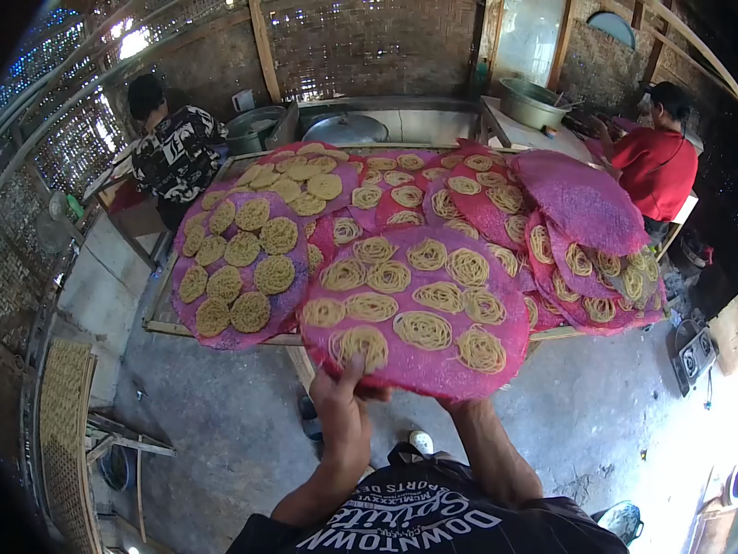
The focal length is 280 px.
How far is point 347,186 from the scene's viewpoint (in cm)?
61.3

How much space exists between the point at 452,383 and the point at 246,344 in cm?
33.1

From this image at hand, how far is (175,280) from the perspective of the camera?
0.52 meters

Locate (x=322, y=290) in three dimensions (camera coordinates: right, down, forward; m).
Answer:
(-0.076, 0.022, 0.459)

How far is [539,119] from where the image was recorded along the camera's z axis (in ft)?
3.20

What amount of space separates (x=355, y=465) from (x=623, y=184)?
1.68 m

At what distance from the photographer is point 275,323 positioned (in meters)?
0.46

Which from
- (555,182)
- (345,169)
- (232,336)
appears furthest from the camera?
(345,169)

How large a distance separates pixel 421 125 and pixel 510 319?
58.52 inches

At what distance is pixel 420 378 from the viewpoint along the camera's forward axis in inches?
11.80

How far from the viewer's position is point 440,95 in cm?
135.9

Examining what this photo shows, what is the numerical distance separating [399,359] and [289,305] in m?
0.23

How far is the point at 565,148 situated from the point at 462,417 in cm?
129.7

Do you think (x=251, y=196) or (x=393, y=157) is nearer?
(x=251, y=196)

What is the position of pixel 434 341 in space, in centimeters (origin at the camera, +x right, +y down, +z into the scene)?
(8.2, 8.3, 34.8)

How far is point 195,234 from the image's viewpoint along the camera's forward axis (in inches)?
21.70

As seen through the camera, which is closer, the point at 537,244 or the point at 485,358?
the point at 485,358

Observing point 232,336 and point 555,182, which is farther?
point 555,182

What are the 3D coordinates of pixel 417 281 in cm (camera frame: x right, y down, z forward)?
(8.0, 0.8, 46.3)

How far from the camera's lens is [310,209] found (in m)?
0.56

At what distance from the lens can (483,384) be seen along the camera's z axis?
0.30 meters

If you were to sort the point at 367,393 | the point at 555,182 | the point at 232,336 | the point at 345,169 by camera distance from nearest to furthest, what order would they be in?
the point at 367,393, the point at 232,336, the point at 555,182, the point at 345,169

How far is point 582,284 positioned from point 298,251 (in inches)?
22.02
